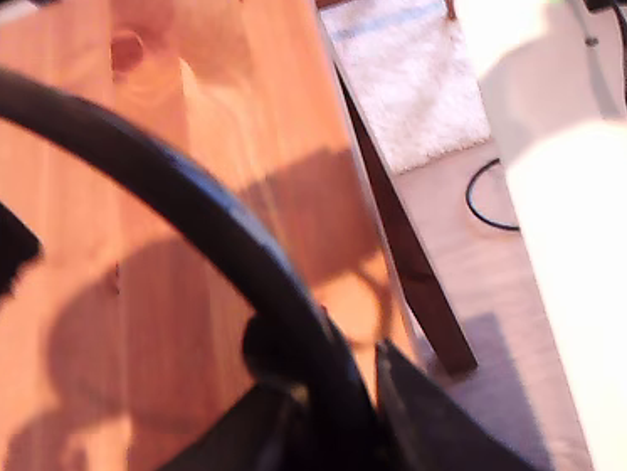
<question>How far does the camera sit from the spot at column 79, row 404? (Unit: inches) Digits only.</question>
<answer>13.9</answer>
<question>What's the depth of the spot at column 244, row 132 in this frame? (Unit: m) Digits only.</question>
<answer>0.406</answer>
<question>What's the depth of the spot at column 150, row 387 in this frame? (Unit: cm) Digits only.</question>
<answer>34.5</answer>
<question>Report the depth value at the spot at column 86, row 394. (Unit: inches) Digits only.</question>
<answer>14.0</answer>
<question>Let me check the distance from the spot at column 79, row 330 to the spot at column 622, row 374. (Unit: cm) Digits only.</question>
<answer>24.7</answer>
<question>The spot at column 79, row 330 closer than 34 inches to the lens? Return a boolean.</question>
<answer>True</answer>
